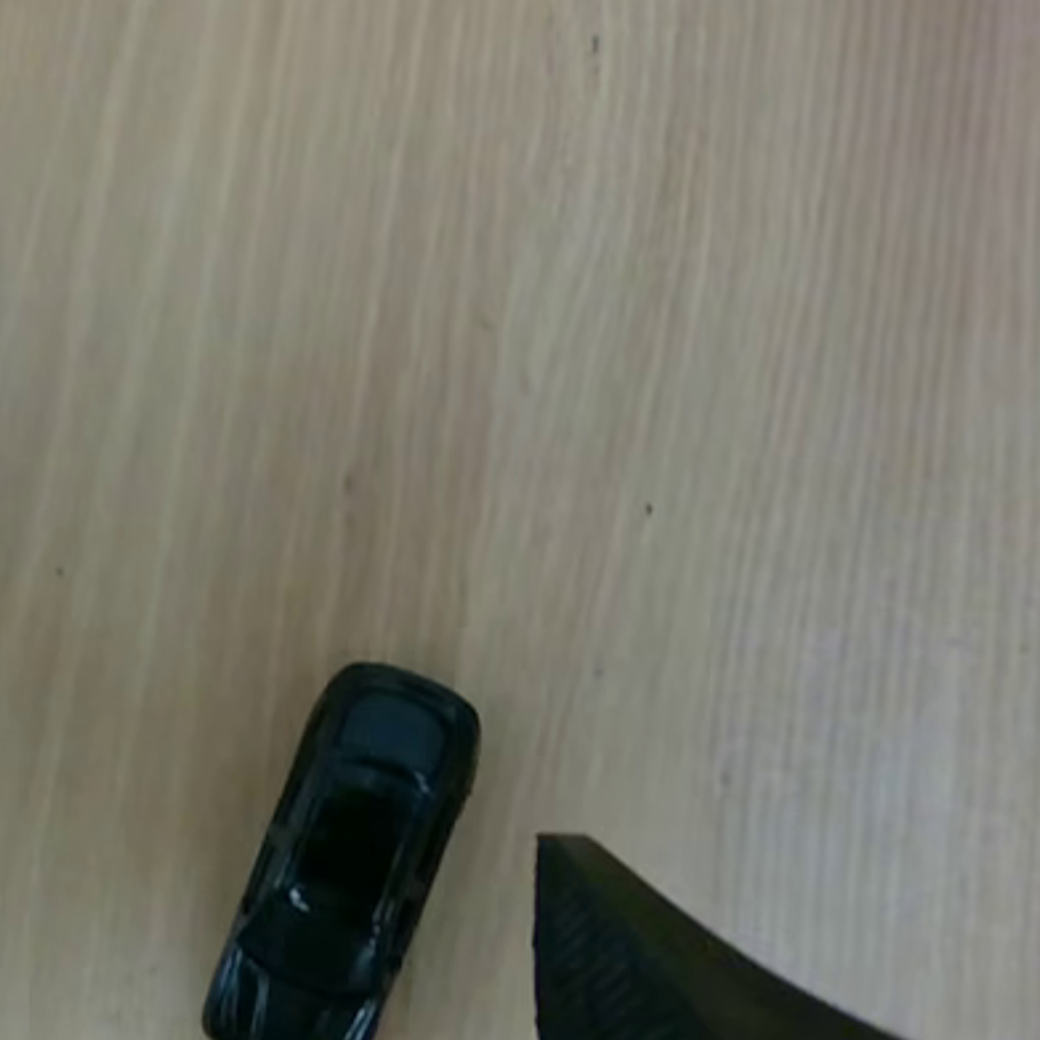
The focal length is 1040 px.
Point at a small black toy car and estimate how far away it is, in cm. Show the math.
Position in the image: (331, 905)
Edge pixels: (265, 845), (421, 904)
Apparent size = √((421 − 265)² + (904 − 845)²) = 167 px
Actual size ≈ 2.6 cm
Depth = focal length × actual size ÷ apparent size = 1040 × 2.6 ÷ 167 = 16.2 cm
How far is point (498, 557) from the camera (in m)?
0.181
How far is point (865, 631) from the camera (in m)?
0.178
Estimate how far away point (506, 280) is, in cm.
18.5
